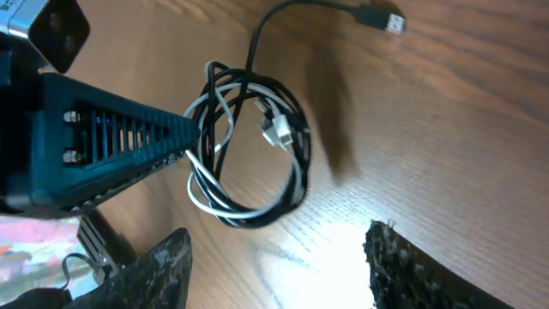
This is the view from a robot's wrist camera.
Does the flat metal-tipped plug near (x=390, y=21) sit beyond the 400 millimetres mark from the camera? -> Nope
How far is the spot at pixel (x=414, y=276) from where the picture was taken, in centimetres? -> The spot at pixel (x=414, y=276) sits about 6.5 centimetres away.
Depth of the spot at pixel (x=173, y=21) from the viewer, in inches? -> I'd estimate 15.6 inches.
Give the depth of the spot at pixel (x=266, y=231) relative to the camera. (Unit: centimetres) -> The camera is 30.0 centimetres from the spot at pixel (x=266, y=231).
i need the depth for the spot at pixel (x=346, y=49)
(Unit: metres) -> The spot at pixel (x=346, y=49) sits about 0.253 metres away.
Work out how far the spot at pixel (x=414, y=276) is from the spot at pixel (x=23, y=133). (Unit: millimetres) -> That's roughly 163 millimetres.
